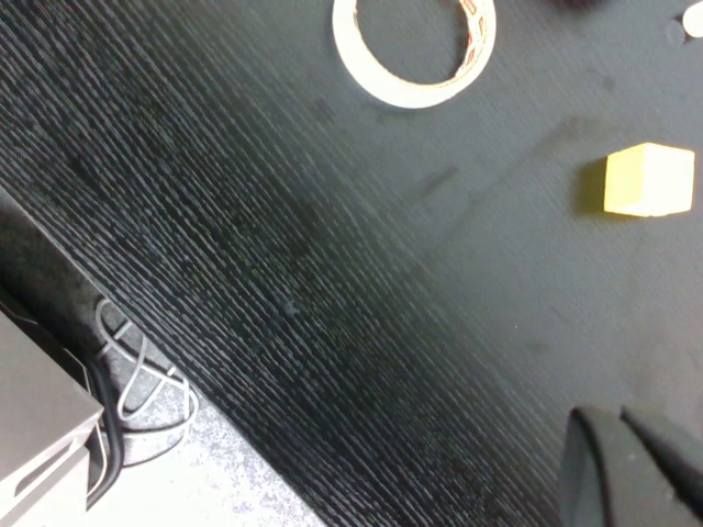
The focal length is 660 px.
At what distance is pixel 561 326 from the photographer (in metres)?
0.43

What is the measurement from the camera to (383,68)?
378mm

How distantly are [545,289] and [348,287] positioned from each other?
13.3 centimetres

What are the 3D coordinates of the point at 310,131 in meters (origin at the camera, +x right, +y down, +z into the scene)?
(-0.018, -0.080, 0.378)

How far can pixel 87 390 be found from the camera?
3.598ft

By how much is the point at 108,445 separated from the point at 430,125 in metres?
0.91

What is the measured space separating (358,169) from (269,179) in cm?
5.4

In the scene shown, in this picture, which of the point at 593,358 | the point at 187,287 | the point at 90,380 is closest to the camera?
the point at 187,287

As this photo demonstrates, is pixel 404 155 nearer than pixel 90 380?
Yes

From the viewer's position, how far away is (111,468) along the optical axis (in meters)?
1.10

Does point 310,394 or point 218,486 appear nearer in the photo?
point 310,394

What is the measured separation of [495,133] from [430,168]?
0.05 metres

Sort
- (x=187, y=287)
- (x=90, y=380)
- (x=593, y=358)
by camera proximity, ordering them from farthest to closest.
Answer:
(x=90, y=380), (x=593, y=358), (x=187, y=287)

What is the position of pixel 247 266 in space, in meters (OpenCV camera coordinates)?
(-0.052, -0.003, 0.364)

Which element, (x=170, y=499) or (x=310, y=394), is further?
(x=170, y=499)

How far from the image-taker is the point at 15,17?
1.090ft

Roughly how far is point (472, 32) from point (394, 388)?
0.22 m

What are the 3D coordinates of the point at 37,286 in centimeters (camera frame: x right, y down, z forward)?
(-49.3, 2.4, 108.4)

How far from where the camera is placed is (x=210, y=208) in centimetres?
35.9

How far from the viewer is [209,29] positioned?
363 mm

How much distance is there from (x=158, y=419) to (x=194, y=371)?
0.83m

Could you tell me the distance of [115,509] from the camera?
43.81 inches

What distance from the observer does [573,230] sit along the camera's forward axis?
1.420 ft
